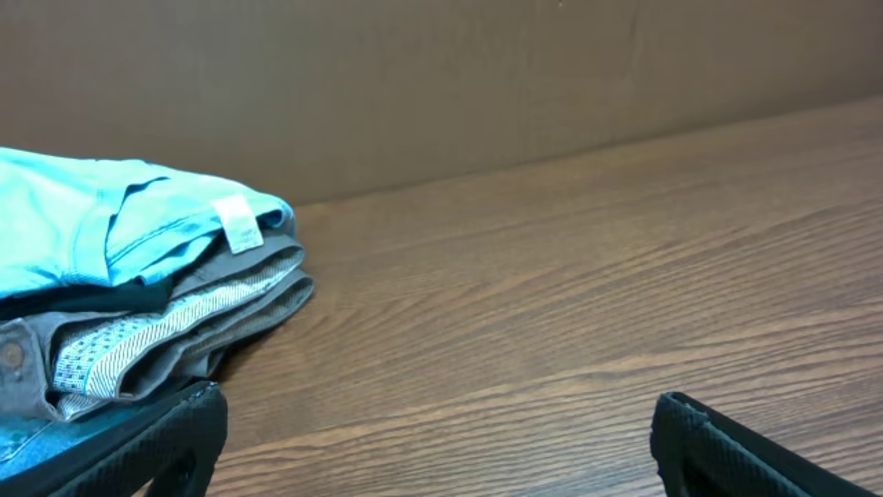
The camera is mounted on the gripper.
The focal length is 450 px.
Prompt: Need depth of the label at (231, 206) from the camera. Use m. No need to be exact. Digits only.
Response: 0.37

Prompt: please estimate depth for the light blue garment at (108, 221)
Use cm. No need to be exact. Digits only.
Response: 30

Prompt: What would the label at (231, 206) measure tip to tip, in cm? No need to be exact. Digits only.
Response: 5

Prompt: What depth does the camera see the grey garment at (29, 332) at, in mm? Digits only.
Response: 253

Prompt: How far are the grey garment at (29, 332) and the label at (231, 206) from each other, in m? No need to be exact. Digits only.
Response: 0.15

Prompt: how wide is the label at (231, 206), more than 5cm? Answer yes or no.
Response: No

